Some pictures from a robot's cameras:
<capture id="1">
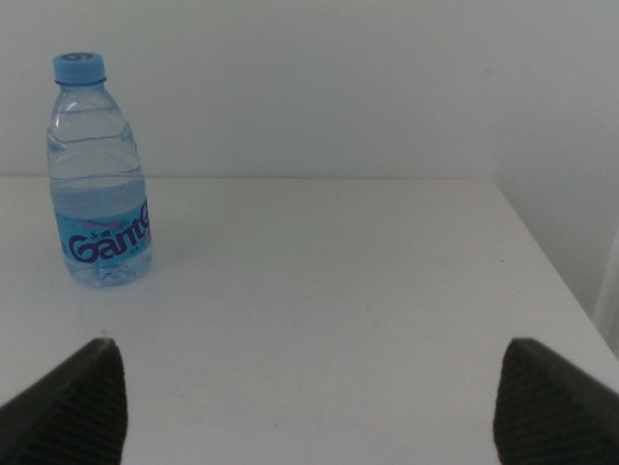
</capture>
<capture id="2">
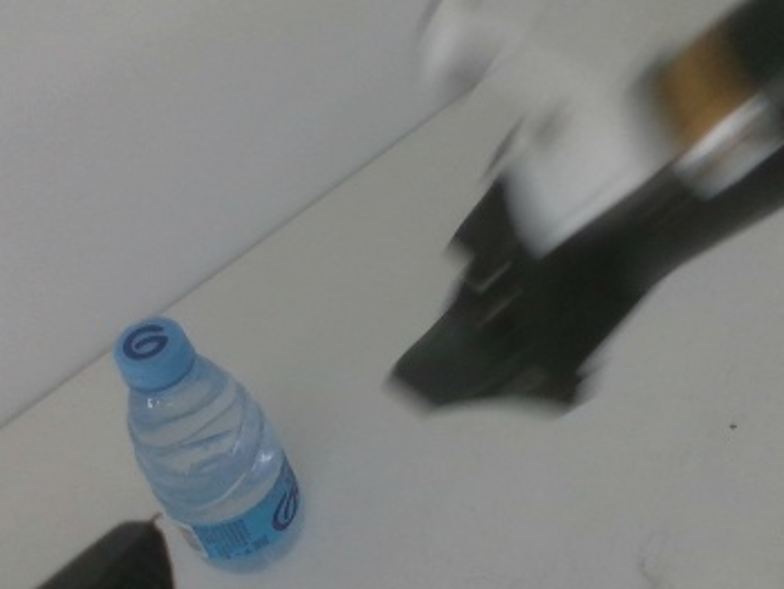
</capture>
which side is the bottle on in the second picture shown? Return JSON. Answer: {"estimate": "left"}
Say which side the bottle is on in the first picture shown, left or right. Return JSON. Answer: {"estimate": "left"}
